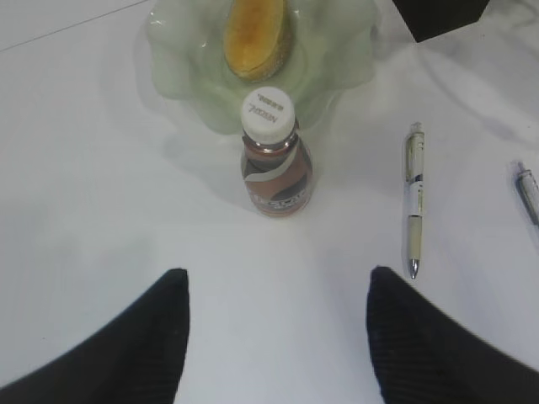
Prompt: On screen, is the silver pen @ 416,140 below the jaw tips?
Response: No.

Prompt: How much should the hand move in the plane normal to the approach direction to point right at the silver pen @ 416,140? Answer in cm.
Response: Move the gripper 13.5 centimeters right and 2.7 centimeters down.

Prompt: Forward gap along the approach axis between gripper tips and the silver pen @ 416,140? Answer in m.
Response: It's 0.286 meters.

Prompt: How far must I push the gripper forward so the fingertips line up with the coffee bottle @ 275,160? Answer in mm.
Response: Something like 162 millimeters.

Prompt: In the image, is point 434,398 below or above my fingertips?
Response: In the image, point 434,398 is below the fingertips.

